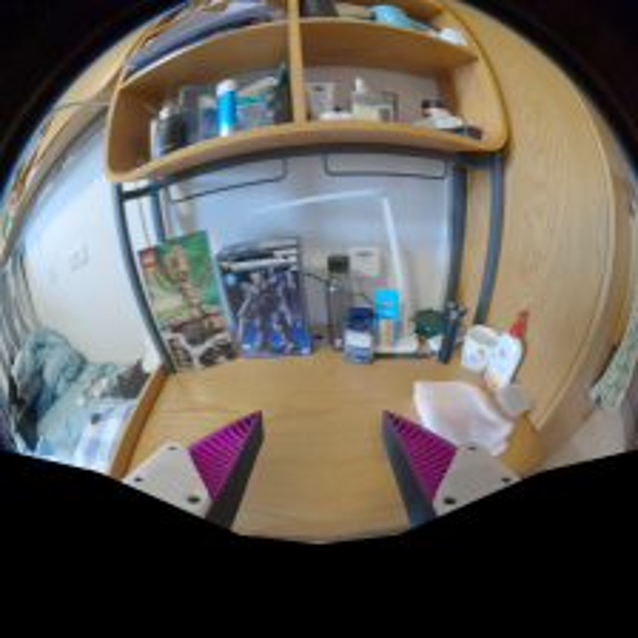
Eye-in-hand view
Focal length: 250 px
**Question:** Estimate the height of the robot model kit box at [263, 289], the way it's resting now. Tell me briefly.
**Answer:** It's 0.308 meters tall.

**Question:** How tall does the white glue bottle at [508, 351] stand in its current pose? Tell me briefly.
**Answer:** It's 0.174 meters tall.

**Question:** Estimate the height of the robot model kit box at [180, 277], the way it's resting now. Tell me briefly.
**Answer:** It stands 0.347 meters high.

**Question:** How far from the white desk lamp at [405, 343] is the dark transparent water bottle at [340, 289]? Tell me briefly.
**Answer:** Close to 0.237 meters.

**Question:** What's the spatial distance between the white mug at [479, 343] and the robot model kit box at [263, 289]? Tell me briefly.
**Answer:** Looks like 0.562 meters.

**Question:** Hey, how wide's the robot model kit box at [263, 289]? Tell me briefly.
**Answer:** Something like 0.188 meters.

